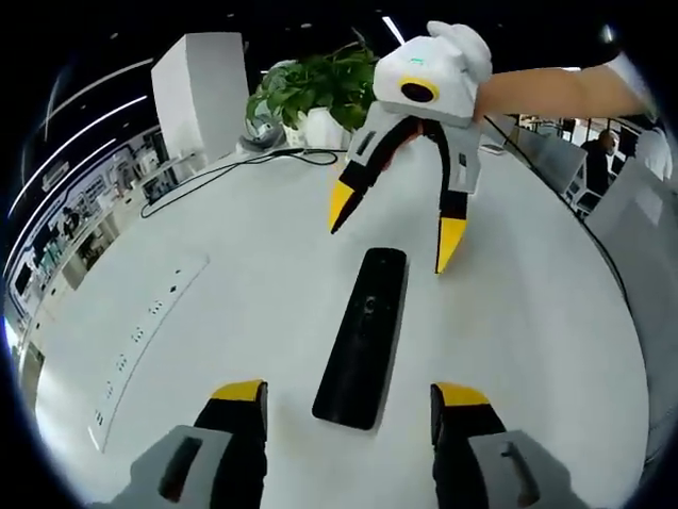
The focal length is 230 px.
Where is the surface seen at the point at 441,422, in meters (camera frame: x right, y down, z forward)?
(0.040, 0.066, 0.063)

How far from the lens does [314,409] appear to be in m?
0.113

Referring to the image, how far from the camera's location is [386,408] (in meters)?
0.114

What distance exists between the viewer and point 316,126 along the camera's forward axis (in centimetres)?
52.9

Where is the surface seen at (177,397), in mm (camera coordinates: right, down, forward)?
(-139, 115, 122)

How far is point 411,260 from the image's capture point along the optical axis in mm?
212

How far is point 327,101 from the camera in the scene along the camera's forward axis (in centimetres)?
40.5

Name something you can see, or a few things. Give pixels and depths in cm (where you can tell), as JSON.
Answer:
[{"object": "black cable", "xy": [241, 163]}, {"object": "potted plant", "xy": [308, 89], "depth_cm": 40.0}, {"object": "white square column", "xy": [197, 100]}, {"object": "large white rounded bench", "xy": [244, 276], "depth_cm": 22.4}]

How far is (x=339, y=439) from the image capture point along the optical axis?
102mm

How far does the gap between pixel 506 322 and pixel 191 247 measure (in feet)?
1.307

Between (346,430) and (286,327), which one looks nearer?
(346,430)

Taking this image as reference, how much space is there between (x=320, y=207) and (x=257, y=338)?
205mm

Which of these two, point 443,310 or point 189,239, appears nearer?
point 443,310

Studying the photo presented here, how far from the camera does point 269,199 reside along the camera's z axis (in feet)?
1.189

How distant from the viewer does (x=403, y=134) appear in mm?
179

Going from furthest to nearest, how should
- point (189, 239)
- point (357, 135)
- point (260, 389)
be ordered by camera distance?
point (189, 239)
point (357, 135)
point (260, 389)

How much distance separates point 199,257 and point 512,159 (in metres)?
0.819

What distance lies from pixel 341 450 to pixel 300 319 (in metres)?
0.106
